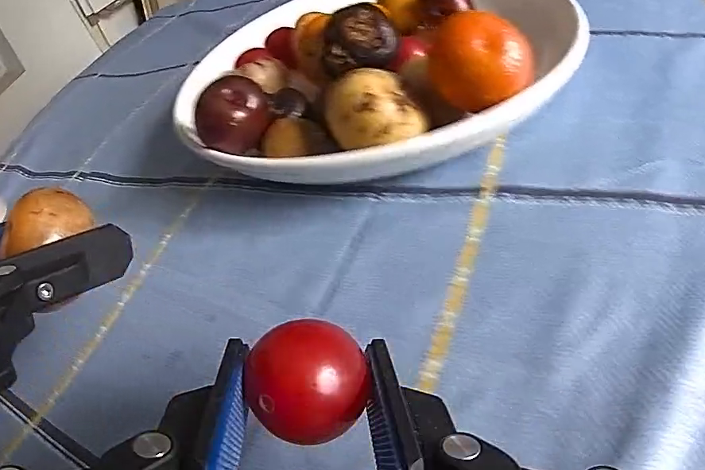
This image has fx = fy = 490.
[request] Which would a tape measure from the camera show a smaller reading for, the red tomato at (307, 386) or the red round fruit at (404, 45)?
[reply] The red tomato.
[request] If this photo were mirrored side-to-side, on which side of centre would the bowl at (545, 13) be: left or right?
[reply] Left.
[request] If the lens is focused on the red tomato at (307, 386), should I tell the photographer to turn the focus farther or nearer to sharpen the red round fruit at (404, 45)?
[reply] Farther.
